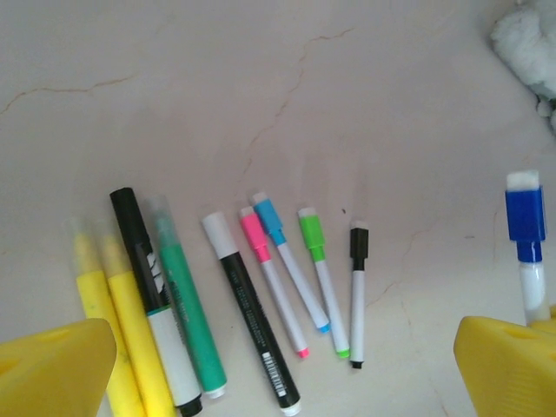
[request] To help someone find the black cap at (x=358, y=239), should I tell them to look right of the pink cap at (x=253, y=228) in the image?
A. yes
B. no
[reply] A
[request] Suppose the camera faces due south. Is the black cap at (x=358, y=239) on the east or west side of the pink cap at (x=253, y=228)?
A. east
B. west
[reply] B
